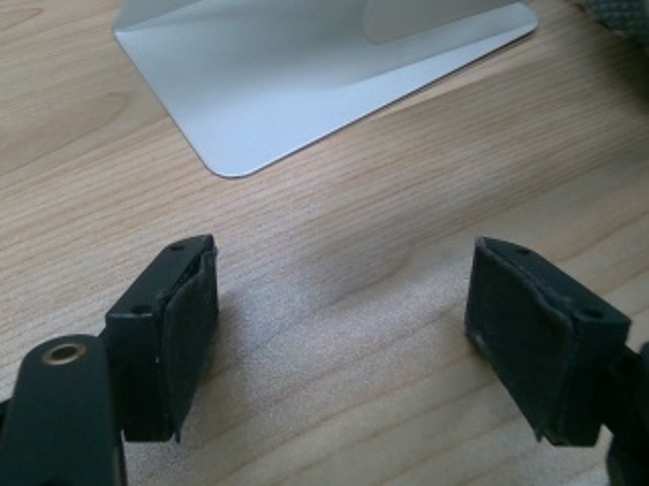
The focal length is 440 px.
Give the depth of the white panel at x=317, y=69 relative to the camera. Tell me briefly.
The z-distance from the camera to the white panel at x=317, y=69 is 0.153 metres.

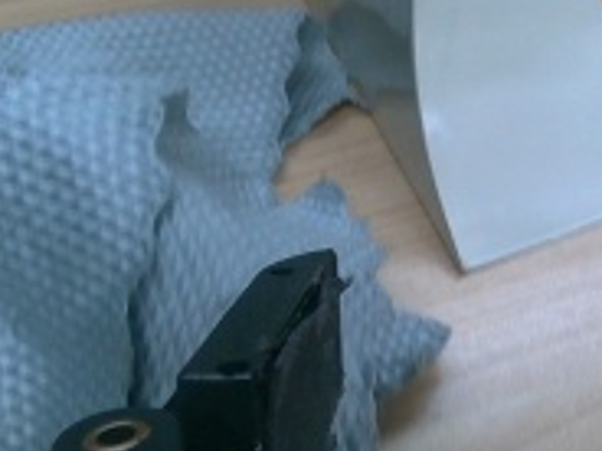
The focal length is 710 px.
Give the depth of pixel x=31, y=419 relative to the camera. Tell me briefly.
The z-distance from the camera to pixel x=31, y=419 is 0.133 metres.

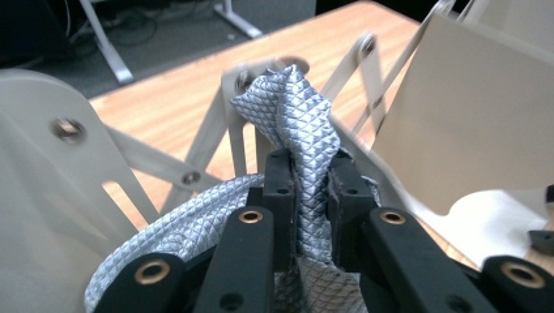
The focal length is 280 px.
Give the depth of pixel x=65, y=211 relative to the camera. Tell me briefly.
The z-distance from the camera to pixel x=65, y=211 is 0.117 metres.

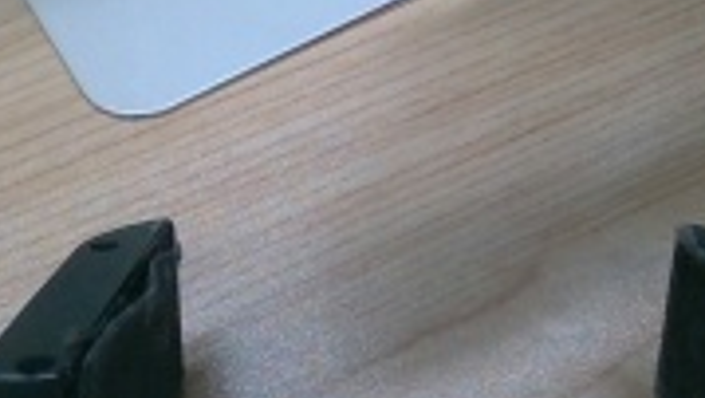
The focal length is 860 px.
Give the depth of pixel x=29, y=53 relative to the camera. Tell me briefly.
The z-distance from the camera to pixel x=29, y=53 is 0.135 metres.

